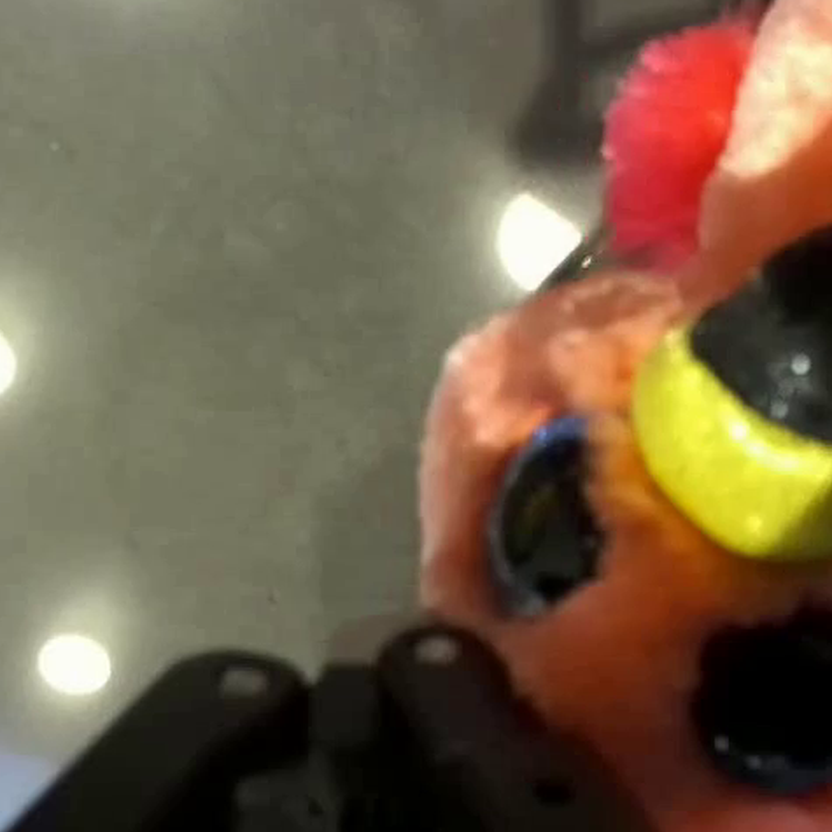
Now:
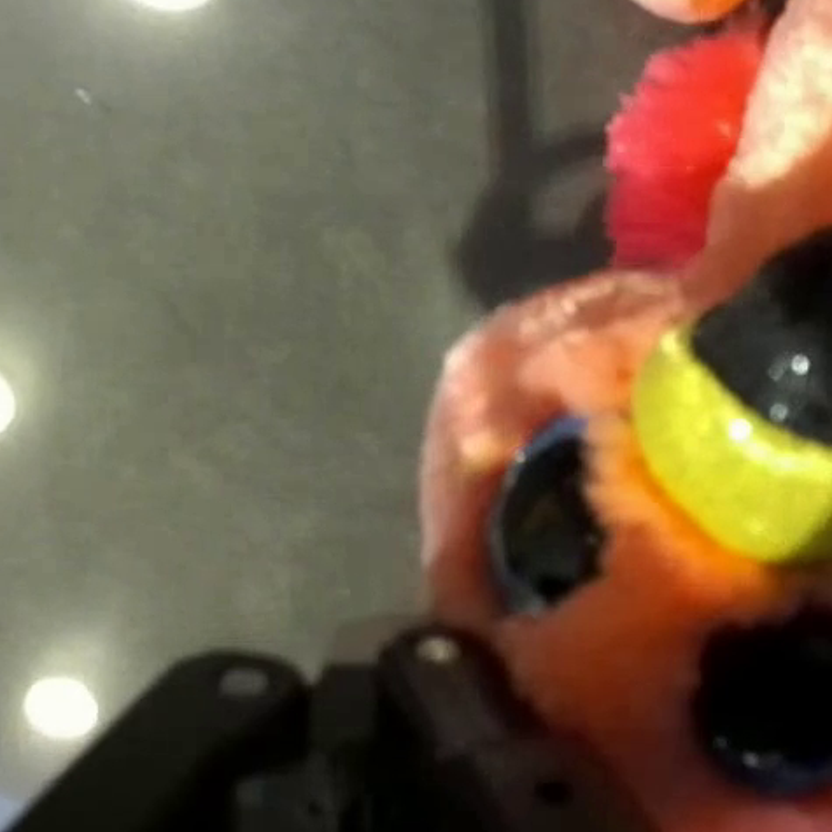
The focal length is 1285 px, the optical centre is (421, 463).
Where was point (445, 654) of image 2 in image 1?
on the gripper
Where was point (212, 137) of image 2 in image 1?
out of view
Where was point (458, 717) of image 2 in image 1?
on the gripper
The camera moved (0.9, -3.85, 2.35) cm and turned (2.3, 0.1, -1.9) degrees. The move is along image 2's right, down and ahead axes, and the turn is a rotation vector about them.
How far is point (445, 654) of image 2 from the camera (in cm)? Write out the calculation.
Same point in image 1: it moves with the camera, so can't triangulate
Depth ≈ 12.4 cm
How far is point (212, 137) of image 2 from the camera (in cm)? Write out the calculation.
Same point in image 1: out of view, so can't triangulate
Depth ≈ 22.5 cm
